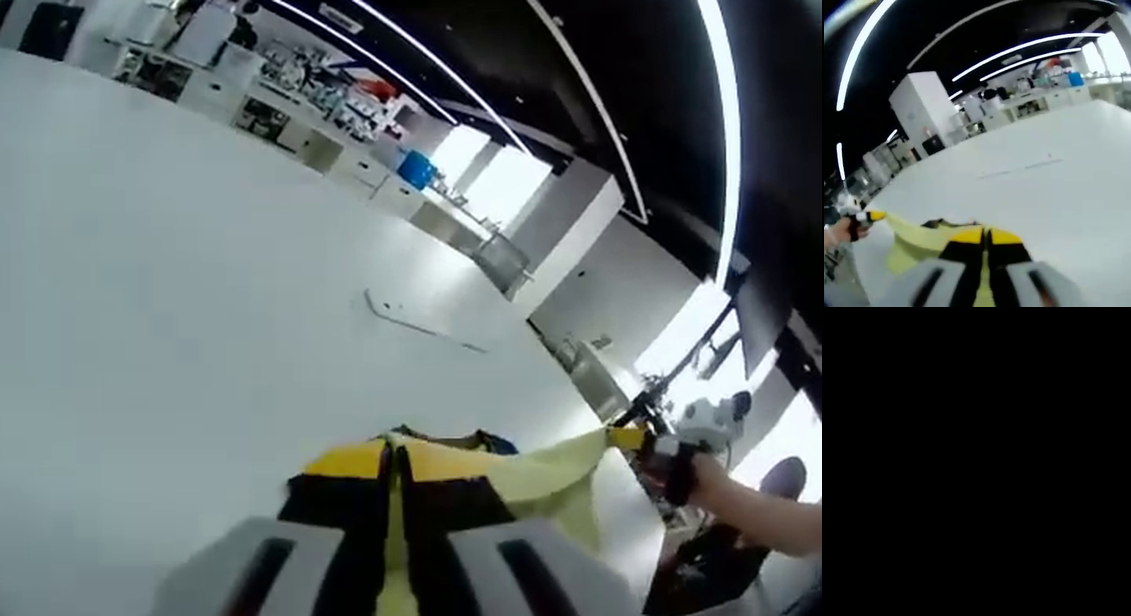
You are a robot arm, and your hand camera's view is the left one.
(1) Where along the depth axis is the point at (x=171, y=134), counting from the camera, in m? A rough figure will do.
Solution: About 0.44 metres
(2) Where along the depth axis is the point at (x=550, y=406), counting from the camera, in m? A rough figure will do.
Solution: About 0.62 metres
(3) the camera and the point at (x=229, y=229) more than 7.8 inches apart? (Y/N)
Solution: Y
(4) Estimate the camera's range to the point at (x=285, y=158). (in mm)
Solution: About 783 millimetres
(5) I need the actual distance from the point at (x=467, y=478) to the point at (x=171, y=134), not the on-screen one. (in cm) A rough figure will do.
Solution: About 69 centimetres
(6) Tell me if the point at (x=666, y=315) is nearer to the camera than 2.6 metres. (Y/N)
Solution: N
